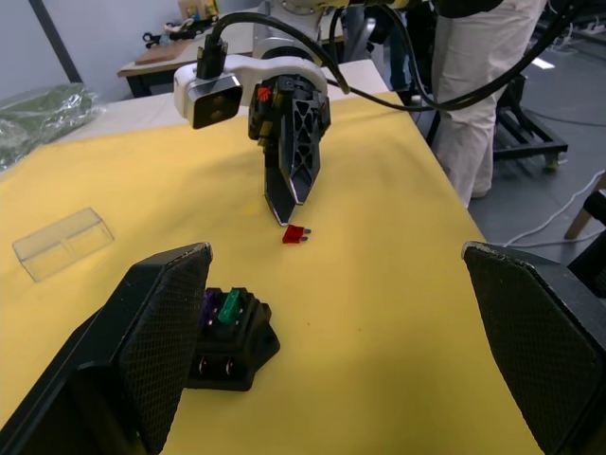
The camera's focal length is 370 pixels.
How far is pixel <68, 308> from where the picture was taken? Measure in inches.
10 inches

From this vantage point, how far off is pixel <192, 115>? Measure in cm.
27 centimeters

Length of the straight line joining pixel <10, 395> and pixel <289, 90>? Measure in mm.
258 millimeters

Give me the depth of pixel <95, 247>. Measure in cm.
31 centimeters

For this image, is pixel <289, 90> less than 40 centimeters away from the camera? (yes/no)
yes

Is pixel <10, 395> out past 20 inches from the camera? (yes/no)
no

